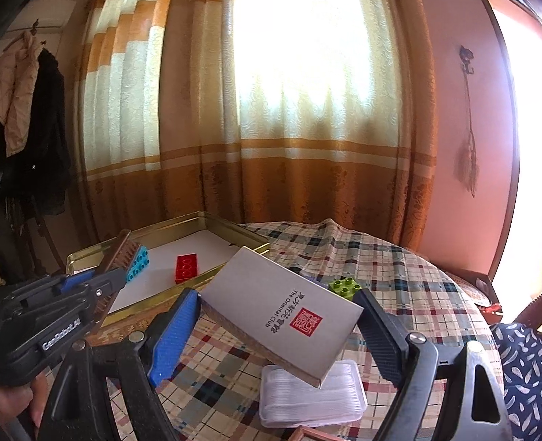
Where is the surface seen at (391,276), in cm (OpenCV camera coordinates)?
(17.9, 8.1, 29.1)

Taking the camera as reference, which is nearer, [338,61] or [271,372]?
[271,372]

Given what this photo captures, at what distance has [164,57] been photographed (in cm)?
61.1

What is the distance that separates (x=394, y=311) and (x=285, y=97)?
657 mm

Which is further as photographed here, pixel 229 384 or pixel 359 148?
pixel 359 148

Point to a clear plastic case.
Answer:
(309,399)

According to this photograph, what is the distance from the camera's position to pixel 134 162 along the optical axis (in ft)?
3.024

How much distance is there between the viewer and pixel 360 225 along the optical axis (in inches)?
28.31

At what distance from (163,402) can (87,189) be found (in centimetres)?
155.2

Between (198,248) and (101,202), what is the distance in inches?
46.99

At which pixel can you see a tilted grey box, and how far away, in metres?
(284,315), 0.096 metres

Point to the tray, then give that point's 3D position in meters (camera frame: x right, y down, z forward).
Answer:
(236, 229), at (-0.058, 0.014, 0.378)

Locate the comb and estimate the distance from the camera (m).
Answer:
[121,251], 0.167 m

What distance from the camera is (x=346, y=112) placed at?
584 millimetres

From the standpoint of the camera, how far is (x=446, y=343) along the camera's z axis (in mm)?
155

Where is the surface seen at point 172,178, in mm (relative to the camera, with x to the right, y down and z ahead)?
(-358, -154, 754)

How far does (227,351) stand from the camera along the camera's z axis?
19.6cm

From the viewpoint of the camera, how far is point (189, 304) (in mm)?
99

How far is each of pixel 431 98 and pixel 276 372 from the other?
2.300ft

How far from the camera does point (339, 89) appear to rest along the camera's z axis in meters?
0.567

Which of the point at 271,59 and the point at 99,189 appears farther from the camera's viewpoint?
the point at 99,189
